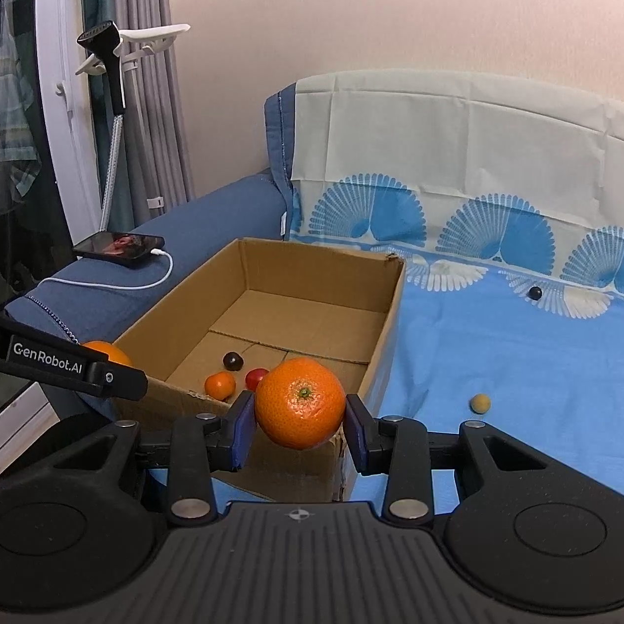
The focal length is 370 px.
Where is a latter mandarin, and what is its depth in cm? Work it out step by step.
Position in the image: (300, 403)
Edges: (264, 433), (336, 376)
Size in pixels = √((336 − 264)² + (433 − 376)²) = 92 px
Actual size ≈ 3.4 cm
Depth = focal length × actual size / size in pixels = 370 × 3.4 / 92 = 13.7 cm
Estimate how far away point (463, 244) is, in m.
0.74
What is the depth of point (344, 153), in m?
0.77
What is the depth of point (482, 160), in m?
0.66
